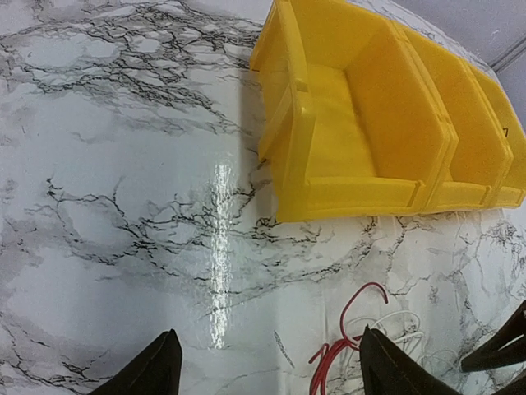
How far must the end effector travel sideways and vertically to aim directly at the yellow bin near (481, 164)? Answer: Adjust 8.8 inches to the right and 1.1 inches up.
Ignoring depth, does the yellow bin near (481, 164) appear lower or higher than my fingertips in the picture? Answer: The yellow bin near (481, 164) is higher in the picture.
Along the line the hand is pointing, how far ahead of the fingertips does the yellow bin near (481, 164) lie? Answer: Around 6.5 inches forward.
